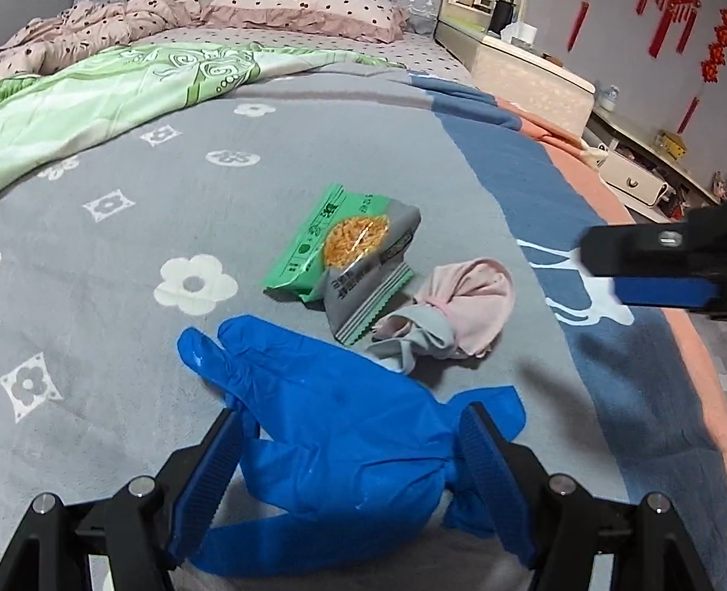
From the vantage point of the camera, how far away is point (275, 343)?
0.528 ft

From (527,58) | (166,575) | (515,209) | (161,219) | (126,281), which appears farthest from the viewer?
(527,58)

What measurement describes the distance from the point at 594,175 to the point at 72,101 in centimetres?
73.0

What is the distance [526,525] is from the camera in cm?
6.2

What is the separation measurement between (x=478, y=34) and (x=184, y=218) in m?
1.163

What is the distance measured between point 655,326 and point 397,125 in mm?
327

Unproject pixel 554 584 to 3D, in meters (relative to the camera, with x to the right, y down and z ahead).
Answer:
(0.034, 0.050, 0.042)

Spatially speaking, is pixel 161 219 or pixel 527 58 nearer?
pixel 161 219

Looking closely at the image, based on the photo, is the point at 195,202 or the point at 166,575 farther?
the point at 195,202

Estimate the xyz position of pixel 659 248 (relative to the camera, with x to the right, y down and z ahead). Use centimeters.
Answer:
(9.7, -1.7, 9.1)

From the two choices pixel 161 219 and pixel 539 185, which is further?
pixel 539 185

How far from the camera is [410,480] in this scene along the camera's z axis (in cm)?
11.4

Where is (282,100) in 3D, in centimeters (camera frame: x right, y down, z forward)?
(-9.6, -24.0, 39.6)

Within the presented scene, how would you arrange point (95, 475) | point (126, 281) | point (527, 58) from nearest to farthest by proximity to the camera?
point (95, 475), point (126, 281), point (527, 58)

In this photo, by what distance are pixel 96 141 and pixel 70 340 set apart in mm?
259

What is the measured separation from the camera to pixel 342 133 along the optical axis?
0.345 m

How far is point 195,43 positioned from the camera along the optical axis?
0.520m

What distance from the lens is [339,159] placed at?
307mm

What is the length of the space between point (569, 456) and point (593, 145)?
6.714 feet

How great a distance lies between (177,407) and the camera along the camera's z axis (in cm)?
14.2

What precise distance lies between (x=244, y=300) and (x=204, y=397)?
0.193ft

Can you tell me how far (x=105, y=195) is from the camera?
0.229 metres

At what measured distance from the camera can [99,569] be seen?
0.265ft
